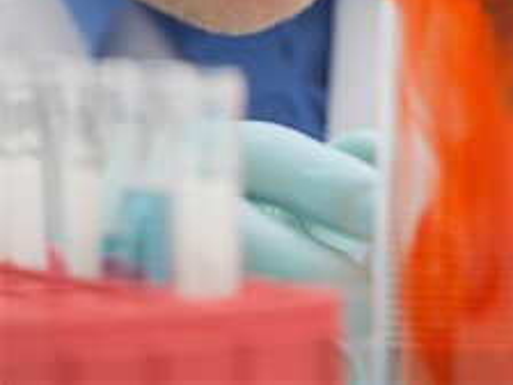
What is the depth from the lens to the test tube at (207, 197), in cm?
60.2
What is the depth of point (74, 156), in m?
0.633
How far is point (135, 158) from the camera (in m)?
0.616
